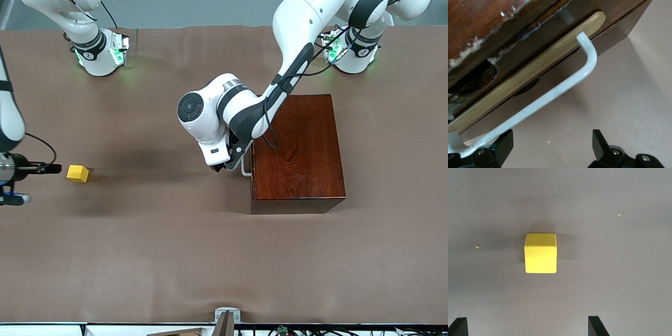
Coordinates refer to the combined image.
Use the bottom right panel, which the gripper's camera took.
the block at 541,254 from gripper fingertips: 0.16 metres
